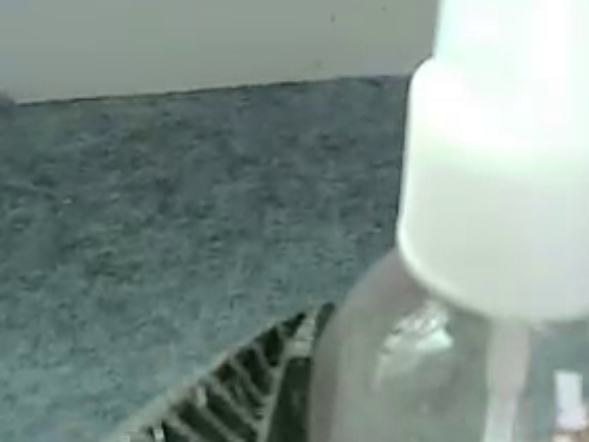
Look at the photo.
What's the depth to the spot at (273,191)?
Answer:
approximately 273 millimetres
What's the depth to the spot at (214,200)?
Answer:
approximately 272 millimetres
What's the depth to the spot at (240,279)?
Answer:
approximately 246 millimetres
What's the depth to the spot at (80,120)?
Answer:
approximately 307 millimetres
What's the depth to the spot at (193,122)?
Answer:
approximately 303 millimetres
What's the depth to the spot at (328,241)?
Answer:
approximately 256 millimetres
